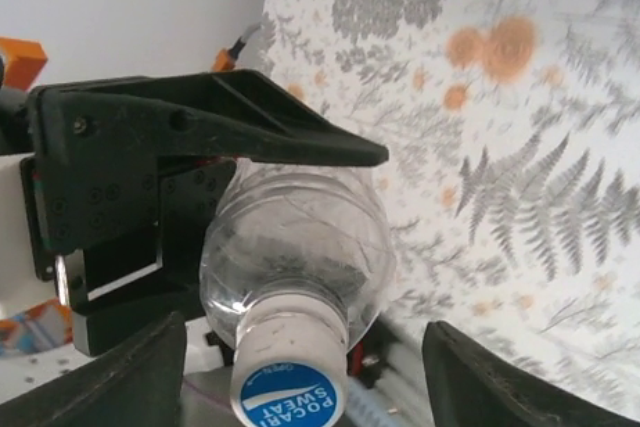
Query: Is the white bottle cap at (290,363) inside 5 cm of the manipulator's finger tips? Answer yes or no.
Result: Yes
